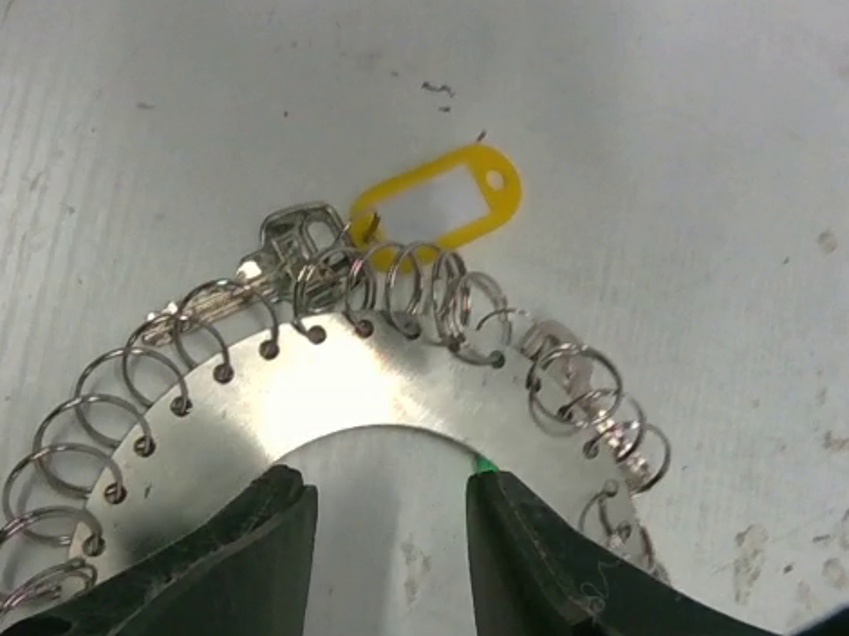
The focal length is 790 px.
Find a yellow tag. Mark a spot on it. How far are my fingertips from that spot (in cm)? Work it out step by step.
Where the fingertips would meet: at (388, 489), depth ≈ 14.9 cm
Yellow tag: at (439, 205), depth ≈ 19.8 cm
Ahead = object depth − fingertip depth = 19.8 − 14.9 = 4.9 cm
Right of the fingertips ≈ 1.2 cm
Down from the fingertips ≈ -6.5 cm
Straight-line distance = √(ahead² + right² + down²) = √(4.9² + 1.2² + (-6.5)²) = 8.2 cm
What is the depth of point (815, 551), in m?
0.23
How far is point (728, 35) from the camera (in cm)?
23.3
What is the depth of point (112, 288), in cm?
17.1
